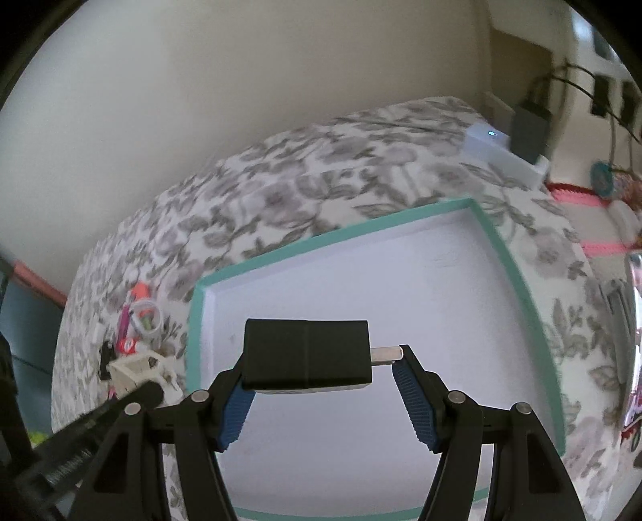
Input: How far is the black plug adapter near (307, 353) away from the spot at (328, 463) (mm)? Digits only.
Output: 128
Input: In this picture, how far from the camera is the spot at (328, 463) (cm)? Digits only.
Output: 15.2
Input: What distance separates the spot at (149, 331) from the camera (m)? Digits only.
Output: 0.247
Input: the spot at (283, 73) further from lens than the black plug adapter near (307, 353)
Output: yes
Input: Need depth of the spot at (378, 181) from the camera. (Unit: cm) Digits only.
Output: 26.1
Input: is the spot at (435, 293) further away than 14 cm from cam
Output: yes
